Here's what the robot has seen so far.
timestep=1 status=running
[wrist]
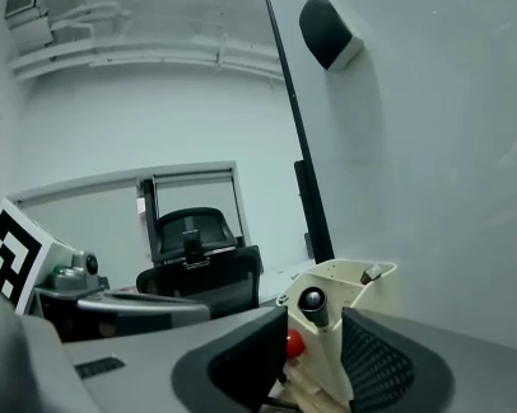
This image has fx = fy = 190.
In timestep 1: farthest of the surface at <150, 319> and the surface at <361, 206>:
The surface at <361, 206>.
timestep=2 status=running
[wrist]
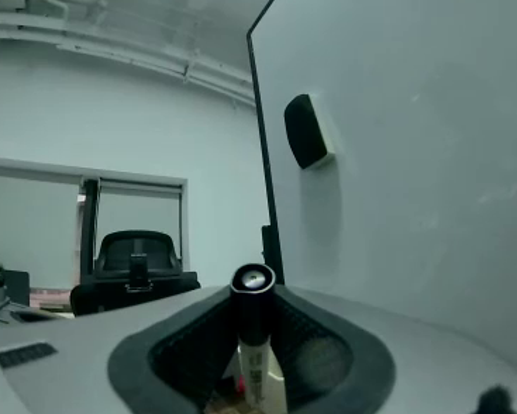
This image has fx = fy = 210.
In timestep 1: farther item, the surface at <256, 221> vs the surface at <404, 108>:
The surface at <256, 221>.
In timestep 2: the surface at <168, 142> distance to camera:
180.1 cm.
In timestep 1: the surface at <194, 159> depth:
174.3 cm.
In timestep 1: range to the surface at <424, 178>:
11.7 cm.
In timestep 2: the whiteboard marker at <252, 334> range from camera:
10.2 cm.
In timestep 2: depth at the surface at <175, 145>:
183.9 cm.
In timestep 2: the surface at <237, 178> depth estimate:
216.4 cm.
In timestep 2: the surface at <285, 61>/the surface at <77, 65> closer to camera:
The surface at <285, 61>.
